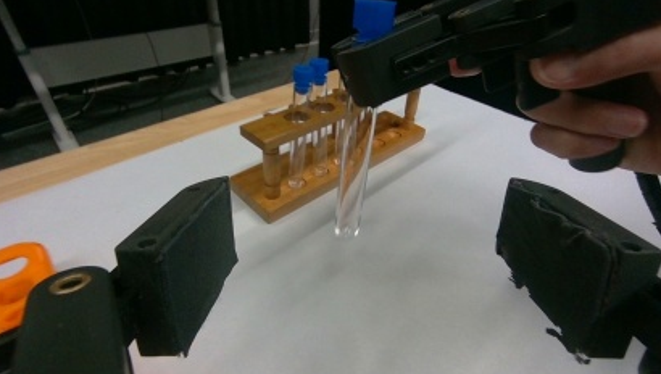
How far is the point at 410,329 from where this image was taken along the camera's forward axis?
24.3 cm

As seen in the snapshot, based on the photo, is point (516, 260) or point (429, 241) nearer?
point (516, 260)

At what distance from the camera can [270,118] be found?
296 mm

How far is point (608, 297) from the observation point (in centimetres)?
6.2

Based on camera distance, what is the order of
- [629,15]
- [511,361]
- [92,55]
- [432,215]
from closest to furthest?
1. [629,15]
2. [511,361]
3. [432,215]
4. [92,55]

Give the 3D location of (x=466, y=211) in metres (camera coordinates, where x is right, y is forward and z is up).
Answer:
(0.134, 0.342, -0.025)

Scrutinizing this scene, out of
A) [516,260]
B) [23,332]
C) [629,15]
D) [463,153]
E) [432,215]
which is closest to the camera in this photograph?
[23,332]

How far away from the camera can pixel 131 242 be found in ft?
0.238

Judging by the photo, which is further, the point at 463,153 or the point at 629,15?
the point at 463,153

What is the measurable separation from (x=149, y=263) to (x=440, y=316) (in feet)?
0.754

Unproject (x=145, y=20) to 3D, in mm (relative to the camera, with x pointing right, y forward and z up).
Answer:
(-956, 1809, 864)

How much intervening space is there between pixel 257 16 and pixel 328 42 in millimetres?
1117

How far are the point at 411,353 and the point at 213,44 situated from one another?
5.879ft

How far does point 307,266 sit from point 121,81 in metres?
2.134

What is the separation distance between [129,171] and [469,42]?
36.0cm

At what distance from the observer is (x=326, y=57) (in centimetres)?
151.3

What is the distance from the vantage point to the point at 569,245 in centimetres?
6.9

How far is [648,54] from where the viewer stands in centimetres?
11.7

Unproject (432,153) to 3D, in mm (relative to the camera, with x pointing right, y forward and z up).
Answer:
(125, 424, 40)

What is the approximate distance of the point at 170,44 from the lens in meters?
1.617

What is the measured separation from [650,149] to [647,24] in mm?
77

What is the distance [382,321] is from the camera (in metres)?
0.247

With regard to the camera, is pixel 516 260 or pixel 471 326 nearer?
pixel 516 260
